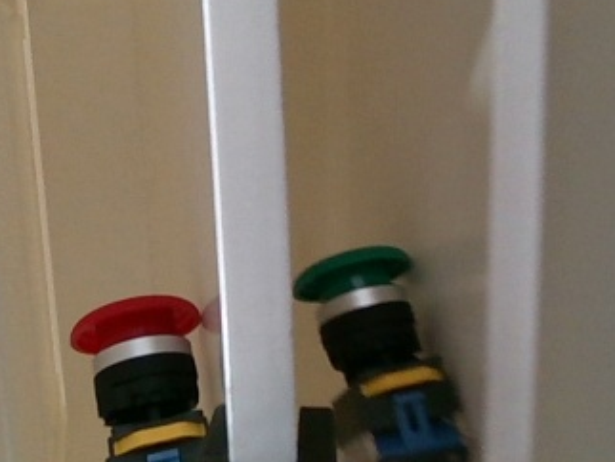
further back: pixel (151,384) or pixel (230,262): pixel (151,384)
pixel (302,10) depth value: 0.289 m
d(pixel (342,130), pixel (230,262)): 0.145 m
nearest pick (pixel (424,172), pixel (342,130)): pixel (424,172)
